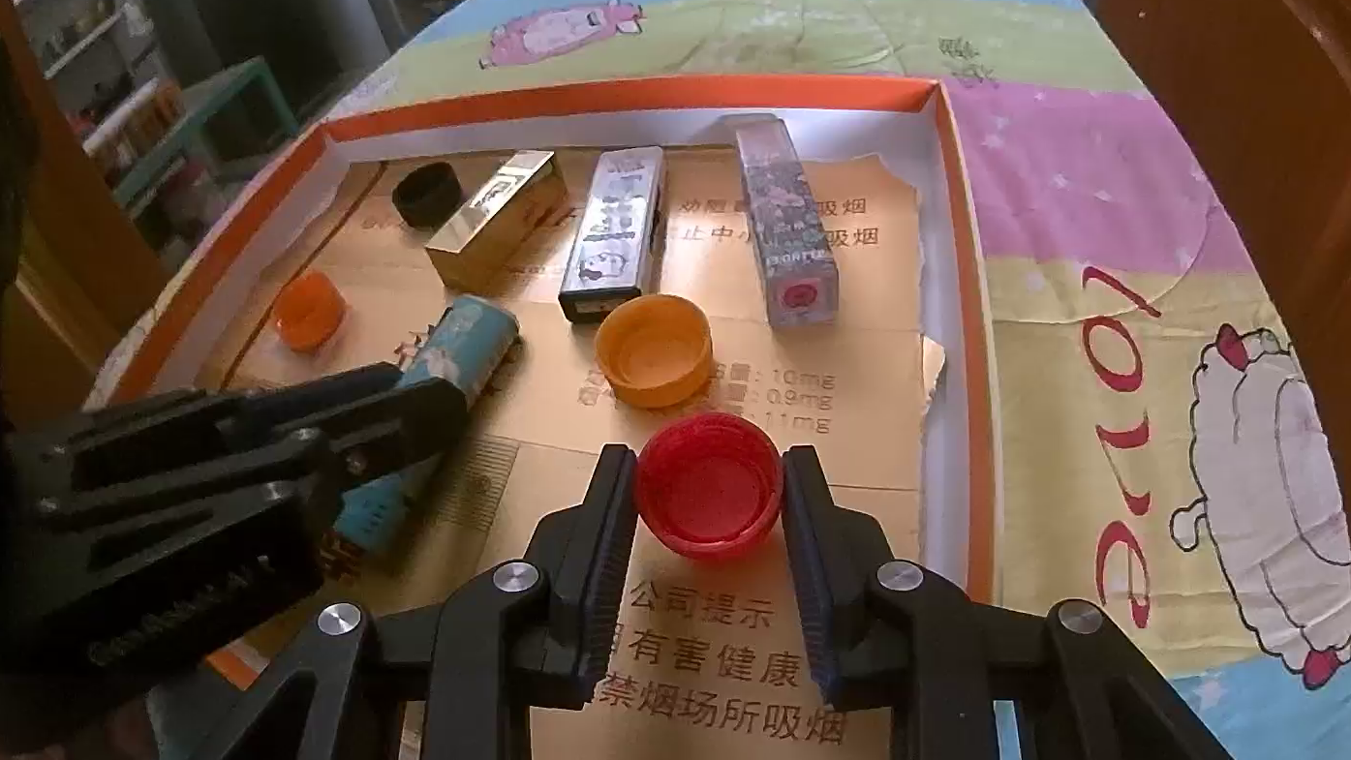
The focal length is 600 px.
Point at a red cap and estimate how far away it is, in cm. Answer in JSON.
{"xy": [711, 472], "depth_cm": 12.2}
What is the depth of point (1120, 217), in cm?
18.2
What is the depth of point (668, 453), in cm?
12.1
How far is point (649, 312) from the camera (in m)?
0.159
